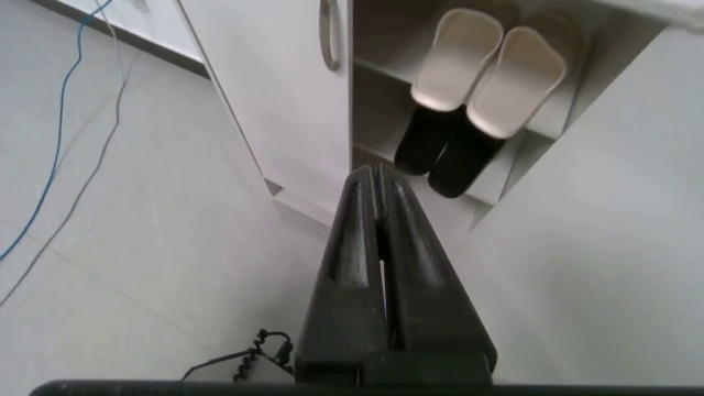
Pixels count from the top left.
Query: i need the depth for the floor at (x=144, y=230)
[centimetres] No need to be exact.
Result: 104 centimetres
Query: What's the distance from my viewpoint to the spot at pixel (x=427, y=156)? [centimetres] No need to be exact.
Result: 67 centimetres
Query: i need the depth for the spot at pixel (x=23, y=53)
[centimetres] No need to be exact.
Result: 135 centimetres
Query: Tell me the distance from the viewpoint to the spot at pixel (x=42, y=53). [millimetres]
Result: 1337 millimetres
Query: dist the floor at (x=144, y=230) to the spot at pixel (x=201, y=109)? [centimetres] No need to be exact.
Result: 42 centimetres
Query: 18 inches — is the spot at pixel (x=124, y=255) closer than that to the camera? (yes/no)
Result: No
